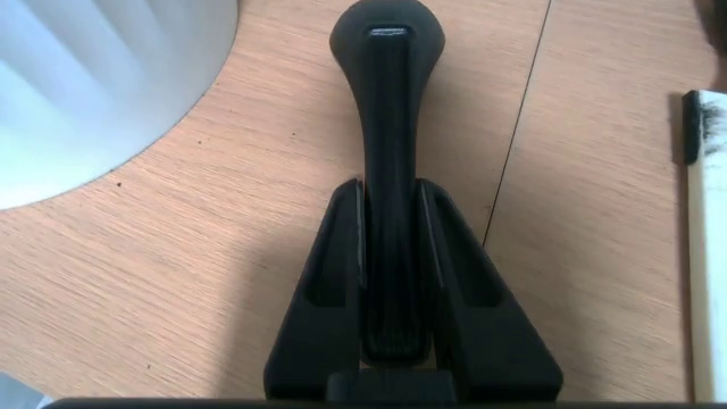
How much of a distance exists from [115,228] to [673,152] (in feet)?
0.819

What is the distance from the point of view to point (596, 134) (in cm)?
17.8

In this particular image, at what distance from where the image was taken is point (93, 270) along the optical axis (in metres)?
0.146

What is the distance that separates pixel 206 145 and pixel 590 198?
0.175m

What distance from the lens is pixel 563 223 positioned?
0.524 ft

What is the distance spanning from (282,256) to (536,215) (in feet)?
0.360

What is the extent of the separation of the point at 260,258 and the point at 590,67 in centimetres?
18.7

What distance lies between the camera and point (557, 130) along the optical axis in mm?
180

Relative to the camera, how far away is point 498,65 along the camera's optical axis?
0.195 metres

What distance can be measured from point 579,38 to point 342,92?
12.9cm

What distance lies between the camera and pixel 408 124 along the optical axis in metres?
0.133

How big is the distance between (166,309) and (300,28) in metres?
0.149

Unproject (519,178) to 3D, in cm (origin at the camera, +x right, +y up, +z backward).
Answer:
(7.2, 1.1, -17.0)

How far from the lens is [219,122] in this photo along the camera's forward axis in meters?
0.176

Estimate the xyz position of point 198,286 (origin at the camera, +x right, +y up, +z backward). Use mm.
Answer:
(-63, -32, -143)

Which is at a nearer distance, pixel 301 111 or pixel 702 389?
pixel 702 389

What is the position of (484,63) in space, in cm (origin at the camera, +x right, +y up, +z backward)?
(6.5, 7.4, -19.6)

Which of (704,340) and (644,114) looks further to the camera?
(644,114)

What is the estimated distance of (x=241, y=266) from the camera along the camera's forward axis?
0.483 feet

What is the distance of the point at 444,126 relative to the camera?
0.181 meters
